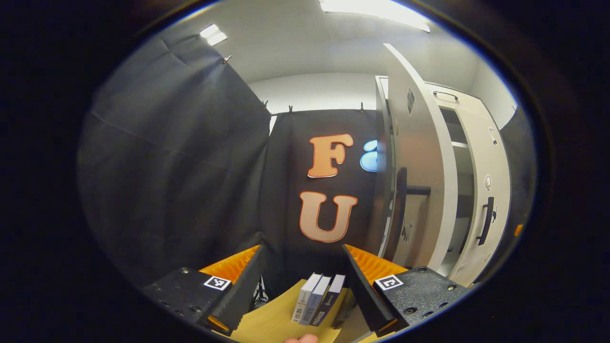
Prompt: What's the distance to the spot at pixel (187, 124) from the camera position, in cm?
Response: 39.9 cm

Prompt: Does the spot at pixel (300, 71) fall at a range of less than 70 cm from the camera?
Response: No

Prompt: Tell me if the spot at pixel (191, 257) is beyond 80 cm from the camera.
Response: No

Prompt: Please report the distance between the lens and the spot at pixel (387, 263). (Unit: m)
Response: 0.087 m

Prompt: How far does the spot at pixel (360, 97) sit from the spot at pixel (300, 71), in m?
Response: 1.040 m

